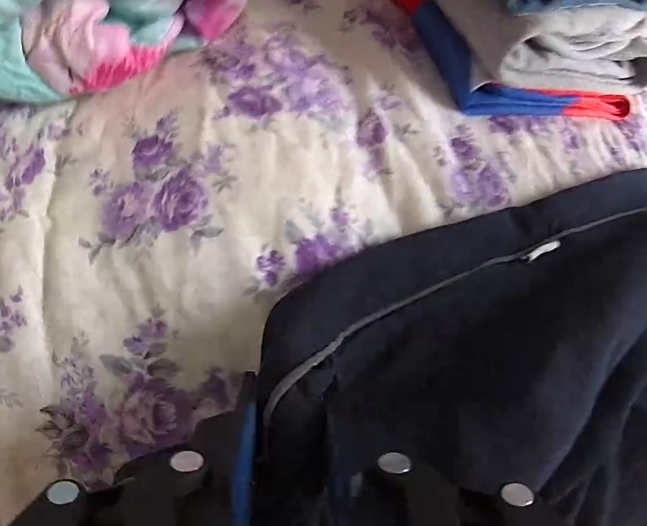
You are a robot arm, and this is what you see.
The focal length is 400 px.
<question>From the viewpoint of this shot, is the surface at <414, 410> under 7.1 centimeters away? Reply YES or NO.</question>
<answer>NO.</answer>
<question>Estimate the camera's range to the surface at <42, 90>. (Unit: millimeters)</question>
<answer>Roughly 129 millimeters.</answer>
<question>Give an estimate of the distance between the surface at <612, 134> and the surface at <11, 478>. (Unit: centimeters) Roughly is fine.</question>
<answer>Roughly 41 centimeters.</answer>
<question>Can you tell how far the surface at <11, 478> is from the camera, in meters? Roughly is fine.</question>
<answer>Roughly 0.09 meters.</answer>
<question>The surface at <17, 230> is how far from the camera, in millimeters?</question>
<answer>Roughly 120 millimeters.</answer>
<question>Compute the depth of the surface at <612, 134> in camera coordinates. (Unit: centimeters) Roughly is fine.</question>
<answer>Roughly 25 centimeters.</answer>
